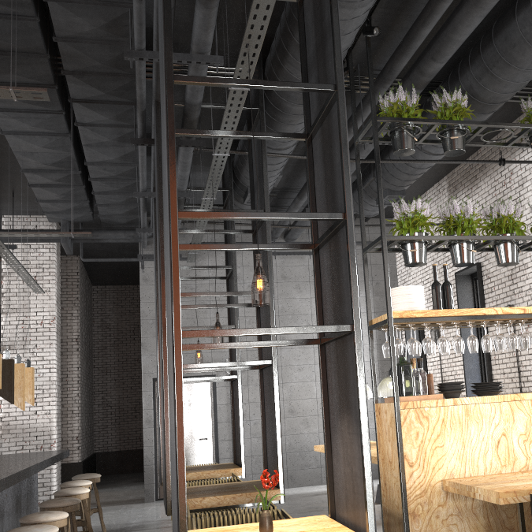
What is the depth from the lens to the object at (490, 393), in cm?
651.2
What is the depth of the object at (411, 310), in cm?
645.8
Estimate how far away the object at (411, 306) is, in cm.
646.7
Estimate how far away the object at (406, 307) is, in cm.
646.4
